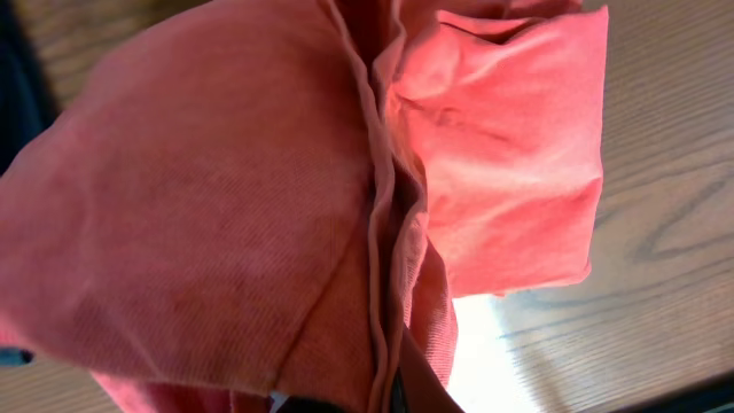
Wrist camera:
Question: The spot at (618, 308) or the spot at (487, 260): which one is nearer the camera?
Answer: the spot at (487, 260)

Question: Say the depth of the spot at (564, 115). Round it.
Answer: 23 centimeters

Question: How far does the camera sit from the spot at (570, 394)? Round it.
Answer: 33 centimeters

